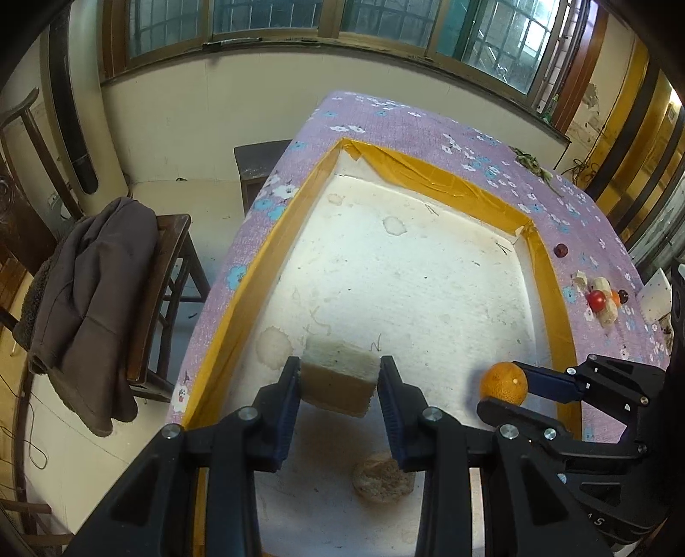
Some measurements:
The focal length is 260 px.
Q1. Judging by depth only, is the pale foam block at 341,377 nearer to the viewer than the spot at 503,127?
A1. Yes.

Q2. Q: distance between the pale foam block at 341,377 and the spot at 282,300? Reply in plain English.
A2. In the real scene, the pale foam block at 341,377 and the spot at 282,300 are separated by 7.6 cm, point to point.

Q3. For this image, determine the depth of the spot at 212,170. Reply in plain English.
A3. The spot at 212,170 has a depth from the camera of 133.5 cm.

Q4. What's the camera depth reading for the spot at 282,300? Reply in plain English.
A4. Along the camera's viewing axis, the spot at 282,300 is 16.1 cm out.

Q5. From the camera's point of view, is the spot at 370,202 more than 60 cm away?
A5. No.

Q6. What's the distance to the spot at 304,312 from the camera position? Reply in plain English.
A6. The distance from the camera to the spot at 304,312 is 16.0 cm.

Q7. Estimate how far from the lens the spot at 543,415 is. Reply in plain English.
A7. Measured from the camera, the spot at 543,415 is 9.4 cm away.

